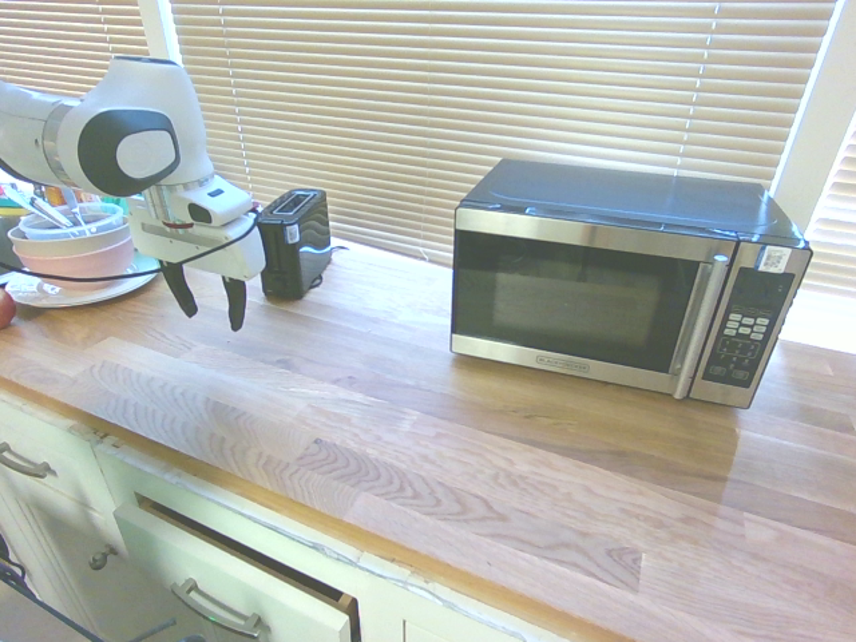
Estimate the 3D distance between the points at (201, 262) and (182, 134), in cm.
16.5
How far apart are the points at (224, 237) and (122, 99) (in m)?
0.173
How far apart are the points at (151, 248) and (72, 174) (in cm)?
19.8
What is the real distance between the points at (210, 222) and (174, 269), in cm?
14.8
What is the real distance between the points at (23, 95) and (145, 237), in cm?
21.0
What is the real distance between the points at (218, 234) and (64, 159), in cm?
16.9
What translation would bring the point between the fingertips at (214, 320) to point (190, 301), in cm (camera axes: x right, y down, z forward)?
-3.6, -2.7, 0.2
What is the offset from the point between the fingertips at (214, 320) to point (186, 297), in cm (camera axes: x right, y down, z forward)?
-3.8, -3.3, -0.7
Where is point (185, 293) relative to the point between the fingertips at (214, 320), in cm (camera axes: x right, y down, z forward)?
-3.8, -3.8, -1.1
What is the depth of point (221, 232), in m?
0.632
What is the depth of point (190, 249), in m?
0.683
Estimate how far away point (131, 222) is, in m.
0.705
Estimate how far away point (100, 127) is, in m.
0.503
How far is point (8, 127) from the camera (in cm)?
52.7
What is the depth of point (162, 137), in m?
0.551
